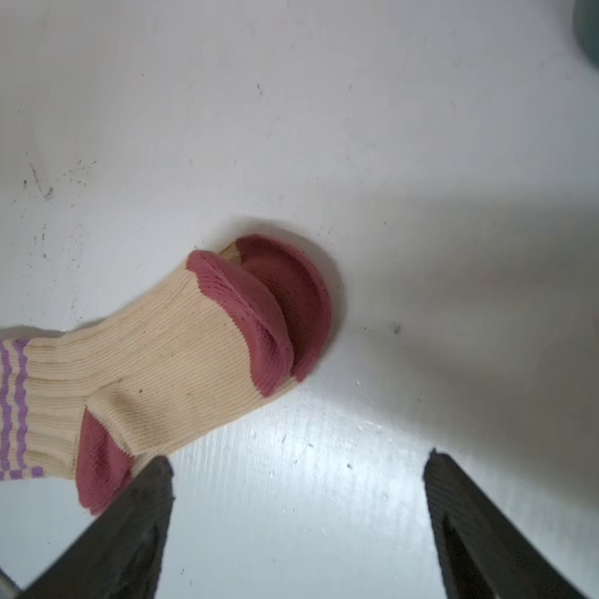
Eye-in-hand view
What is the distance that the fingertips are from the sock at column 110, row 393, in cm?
Distance is 15.4 cm.
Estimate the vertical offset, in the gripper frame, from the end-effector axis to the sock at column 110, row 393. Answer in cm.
Shift 6.2 cm down.
